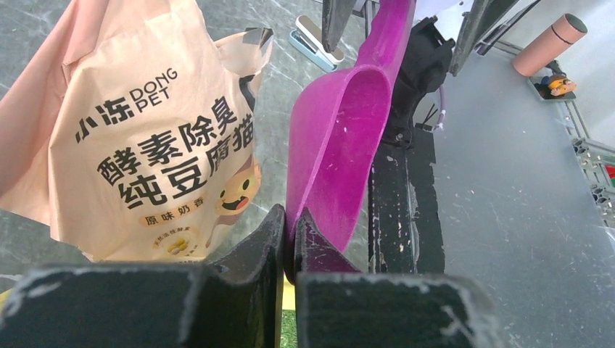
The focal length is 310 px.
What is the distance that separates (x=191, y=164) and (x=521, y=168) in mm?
632

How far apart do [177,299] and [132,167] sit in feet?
0.630

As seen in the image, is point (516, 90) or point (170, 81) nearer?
point (170, 81)

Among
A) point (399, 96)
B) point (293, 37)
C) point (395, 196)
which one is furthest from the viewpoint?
point (293, 37)

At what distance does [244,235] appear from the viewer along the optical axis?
0.392m

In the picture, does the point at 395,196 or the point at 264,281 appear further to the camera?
the point at 395,196

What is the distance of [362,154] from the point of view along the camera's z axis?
7.10 inches

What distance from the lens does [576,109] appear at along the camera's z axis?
771 mm

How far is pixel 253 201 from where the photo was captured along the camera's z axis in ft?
1.362

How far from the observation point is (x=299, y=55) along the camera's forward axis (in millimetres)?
564

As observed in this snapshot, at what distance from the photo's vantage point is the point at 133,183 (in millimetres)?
205

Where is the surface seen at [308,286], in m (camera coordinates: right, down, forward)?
(0.000, 0.012, 0.033)

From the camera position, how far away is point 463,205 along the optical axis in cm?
51.5

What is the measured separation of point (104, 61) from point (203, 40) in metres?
0.072

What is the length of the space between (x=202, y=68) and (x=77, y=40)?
7.3cm

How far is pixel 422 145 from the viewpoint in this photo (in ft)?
1.801

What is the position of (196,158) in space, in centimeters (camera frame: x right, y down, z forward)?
(-7.7, -1.2, 21.9)
